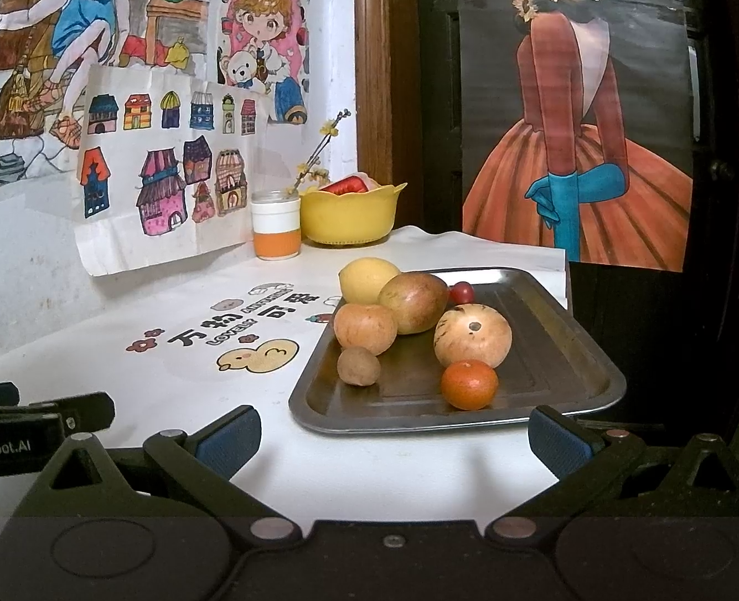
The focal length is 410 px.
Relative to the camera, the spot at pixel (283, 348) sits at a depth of 342mm.
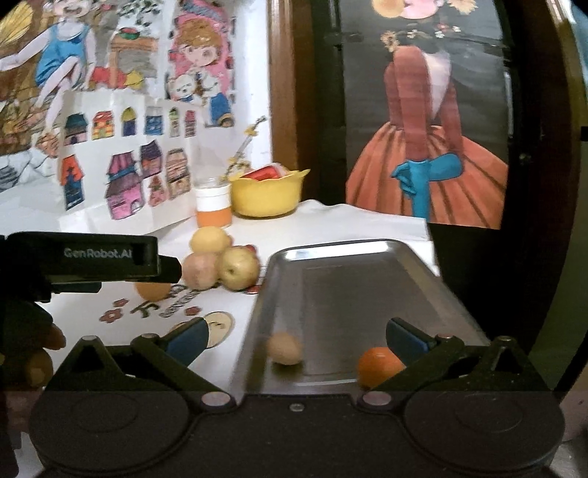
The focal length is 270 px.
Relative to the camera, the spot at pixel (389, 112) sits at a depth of 804mm.
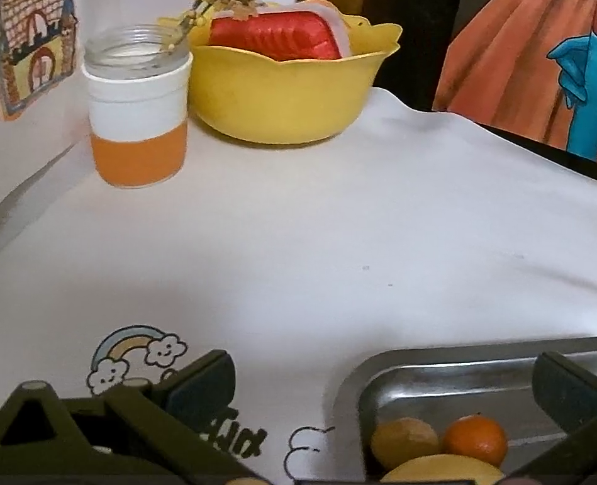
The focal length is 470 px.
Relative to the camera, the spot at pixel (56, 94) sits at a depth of 293mm.
